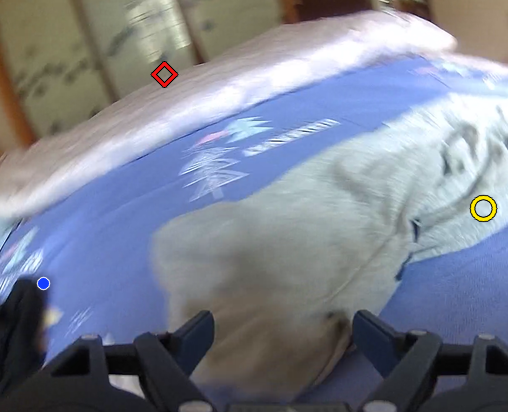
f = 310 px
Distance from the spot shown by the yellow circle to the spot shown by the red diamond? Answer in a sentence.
That's roughly 2139 mm.

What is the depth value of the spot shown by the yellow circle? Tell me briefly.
Looks like 193 mm.

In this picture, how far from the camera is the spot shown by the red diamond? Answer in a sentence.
The spot shown by the red diamond sits about 1953 mm away.

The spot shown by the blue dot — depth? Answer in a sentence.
That's 416 mm.

